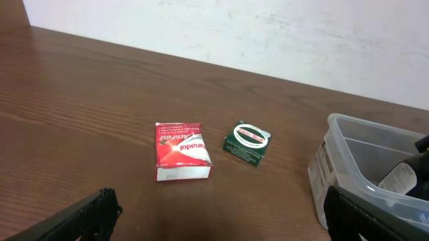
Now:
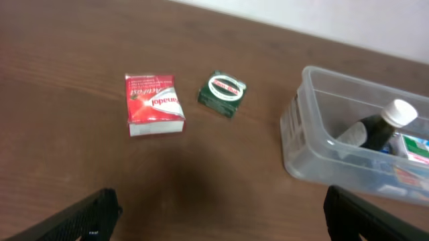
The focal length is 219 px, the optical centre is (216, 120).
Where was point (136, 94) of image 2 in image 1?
[165, 139]
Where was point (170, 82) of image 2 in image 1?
[197, 128]
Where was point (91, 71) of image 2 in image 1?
[124, 119]
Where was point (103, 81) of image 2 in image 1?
[134, 128]
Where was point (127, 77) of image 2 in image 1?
[157, 123]
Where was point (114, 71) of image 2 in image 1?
[144, 120]
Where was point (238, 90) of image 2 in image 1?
[263, 138]
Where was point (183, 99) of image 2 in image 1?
[208, 146]
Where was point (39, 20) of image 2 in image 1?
[85, 77]
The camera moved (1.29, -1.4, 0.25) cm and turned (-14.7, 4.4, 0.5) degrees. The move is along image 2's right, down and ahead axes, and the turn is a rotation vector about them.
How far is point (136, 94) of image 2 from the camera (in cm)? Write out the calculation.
Match in image 1: (165, 139)
Lens distortion: small
With the camera's turn undone = (165, 139) rotated by (14.7, -4.4, -0.5) degrees = (146, 83)
Disparity in y = 83 - 94 = -11 px
Pixels from centre = 83 - 120 = -37 px
Depth = (focal length * move down - pixels from centre * move ahead) / disparity = (219 * (-1.4) - (-37) * 0.25) / (-11) = (-306.6 - (-9.25)) / (-11) = -297.35 / (-11) = 27.0 cm
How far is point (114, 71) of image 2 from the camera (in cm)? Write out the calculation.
Match in image 1: (144, 120)
Lens distortion: small
With the camera's turn undone = (144, 120) rotated by (14.7, -4.4, -0.5) degrees = (122, 62)
Disparity in y = 62 - 71 = -9 px, too small to triangulate
Depth by eye ≈ 34.2 cm
